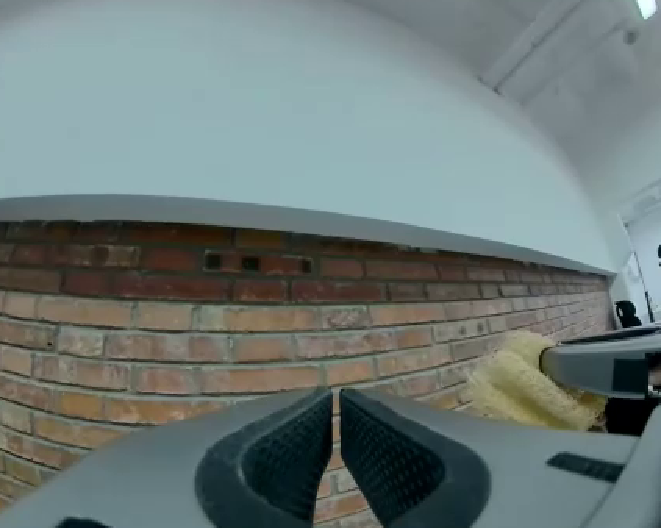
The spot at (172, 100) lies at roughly 37.4 centimeters from the camera.
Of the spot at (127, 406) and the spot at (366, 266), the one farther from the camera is the spot at (366, 266).
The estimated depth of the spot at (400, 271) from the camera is 59.5 centimeters.
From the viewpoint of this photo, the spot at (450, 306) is 61.6 centimeters away.
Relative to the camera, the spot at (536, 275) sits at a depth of 87.4 centimeters.
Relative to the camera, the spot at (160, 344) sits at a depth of 35.8 centimeters.
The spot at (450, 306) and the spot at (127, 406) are 77.8 centimeters apart.
